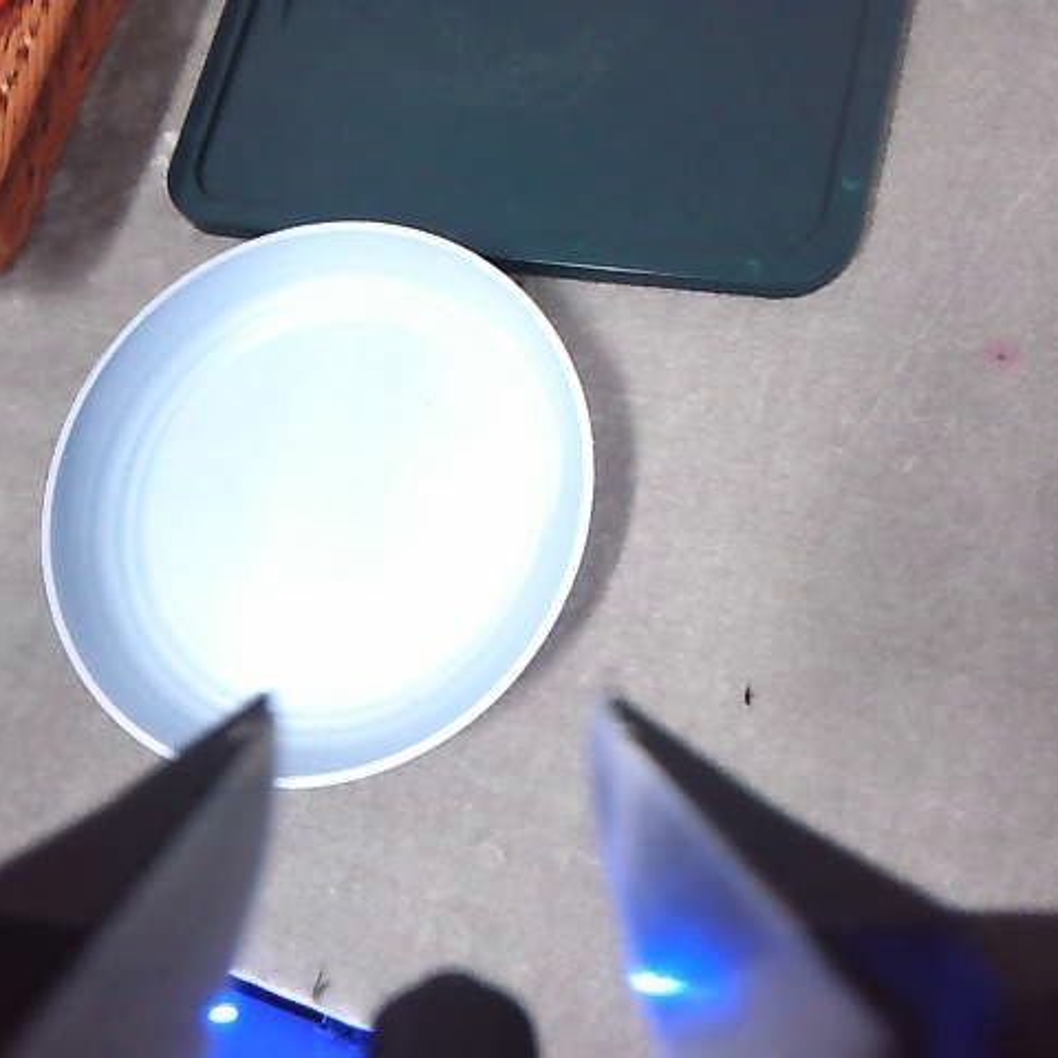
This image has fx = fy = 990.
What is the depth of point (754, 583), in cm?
31.3
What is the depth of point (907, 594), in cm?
30.0
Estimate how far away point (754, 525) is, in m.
0.32
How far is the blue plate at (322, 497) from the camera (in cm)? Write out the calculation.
Actual size: about 16.9 cm
Edges: (269, 690), (393, 228)
Apparent size = sqrt((393 - 269)^2 + (690 - 228)^2) = 478 px
Distance = focal length * actual size / apparent size = 990 * 16.9 / 478 = 35.0 cm
